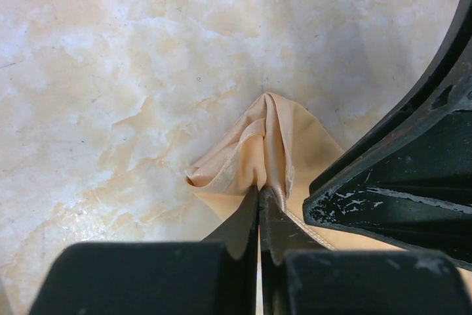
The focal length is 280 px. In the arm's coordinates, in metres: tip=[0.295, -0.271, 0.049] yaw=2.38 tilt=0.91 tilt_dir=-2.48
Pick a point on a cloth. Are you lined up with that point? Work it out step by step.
Cloth: at (277, 149)
Where the gripper would land if lowered straight down: (250, 188)
Gap right in the picture ≈ 0.009 m
Gap up in the picture ≈ 0.024 m
Picture right, in the arm's axes = (cos(yaw), sin(yaw)) = (cos(2.38), sin(2.38)) = (-0.724, 0.690)
Picture up, in the arm's axes = (-sin(yaw), cos(yaw)) = (-0.690, -0.724)
Move = gap right × picture right + gap up × picture up = 0.009 × (-0.724, 0.690) + 0.024 × (-0.690, -0.724) = (-0.023, -0.011) m
Target = tip + move = (0.295, -0.271) + (-0.023, -0.011) = (0.272, -0.282) m
Distance to move = √((-0.023)² + (-0.011)²) = 0.025 m
Lined up (within 0.02 m)? 0.025 ≥ 0.02, so no
